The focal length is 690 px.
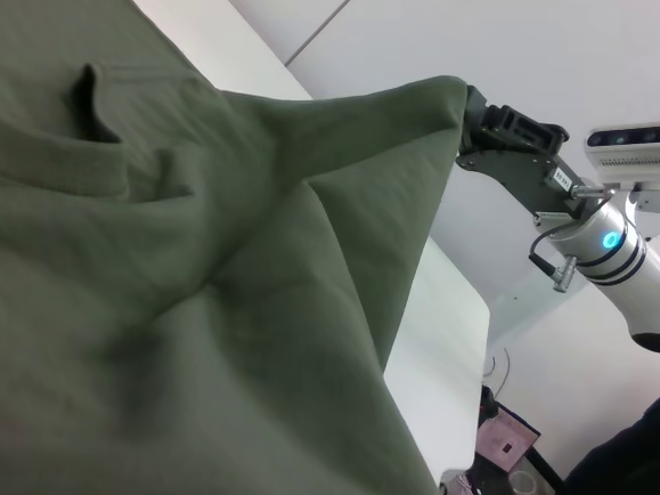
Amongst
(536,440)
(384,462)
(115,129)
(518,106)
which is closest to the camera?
(384,462)

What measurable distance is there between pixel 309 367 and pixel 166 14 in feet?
1.44

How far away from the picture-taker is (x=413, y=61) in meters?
0.86

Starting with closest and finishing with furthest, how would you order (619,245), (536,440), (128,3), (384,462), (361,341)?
(384,462), (361,341), (128,3), (619,245), (536,440)

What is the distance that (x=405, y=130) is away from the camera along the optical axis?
51.0cm

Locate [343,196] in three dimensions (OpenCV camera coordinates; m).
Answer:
(0.008, -0.029, 0.402)

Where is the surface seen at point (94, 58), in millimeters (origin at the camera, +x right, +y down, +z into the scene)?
(-142, -114, 421)

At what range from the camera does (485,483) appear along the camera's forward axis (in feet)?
7.50

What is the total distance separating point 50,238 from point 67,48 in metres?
0.18

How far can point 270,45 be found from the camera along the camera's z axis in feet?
2.92

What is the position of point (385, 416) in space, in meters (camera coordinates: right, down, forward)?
(0.022, 0.065, 0.268)

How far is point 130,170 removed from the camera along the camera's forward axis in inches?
14.22

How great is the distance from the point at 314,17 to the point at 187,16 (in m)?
0.25

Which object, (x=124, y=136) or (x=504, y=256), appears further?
(x=504, y=256)

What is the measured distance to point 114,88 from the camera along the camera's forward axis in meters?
0.42

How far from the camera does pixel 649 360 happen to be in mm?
2415

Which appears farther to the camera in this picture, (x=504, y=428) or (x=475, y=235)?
(x=504, y=428)

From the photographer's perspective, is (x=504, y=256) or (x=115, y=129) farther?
(x=504, y=256)

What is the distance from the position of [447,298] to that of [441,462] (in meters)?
0.30

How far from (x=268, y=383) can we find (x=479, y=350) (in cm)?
43.5

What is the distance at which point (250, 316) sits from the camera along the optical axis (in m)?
0.31

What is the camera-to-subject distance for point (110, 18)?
48.8 centimetres

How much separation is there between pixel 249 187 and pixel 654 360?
2.32 metres
